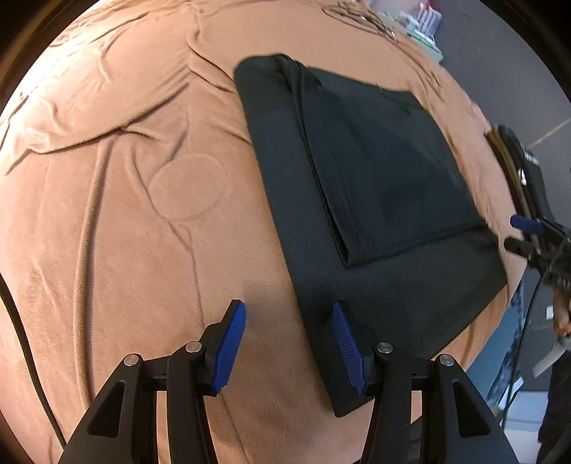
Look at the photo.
**Question:** Given the black garment located at (375,199) and the tan blanket located at (142,213), return the one closer to the camera.
**Answer:** It looks like the tan blanket is nearer.

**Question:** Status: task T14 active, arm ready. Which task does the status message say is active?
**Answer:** Task T14

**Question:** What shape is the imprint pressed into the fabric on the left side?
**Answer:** Round

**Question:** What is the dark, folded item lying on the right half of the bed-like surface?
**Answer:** It is a piece of dark cloth, probably a garment.

**Question:** How far away does the round imprint located at (188,186) sit from the point where this was shot (mm)?
**Answer:** The round imprint located at (188,186) sits about 133 mm away.

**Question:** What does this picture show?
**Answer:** A dark piece of clothing lies folded on a wrinkled tan fabric, with black gripper fingers reaching in from the bottom edge.

**Question:** Measure how far the round imprint located at (188,186) and the black garment located at (375,199) are from each other. Use mm.
**Answer:** 132 mm

**Question:** does the surface at (417,142) sit closer to the lens than the surface at (313,271) does
**Answer:** No.

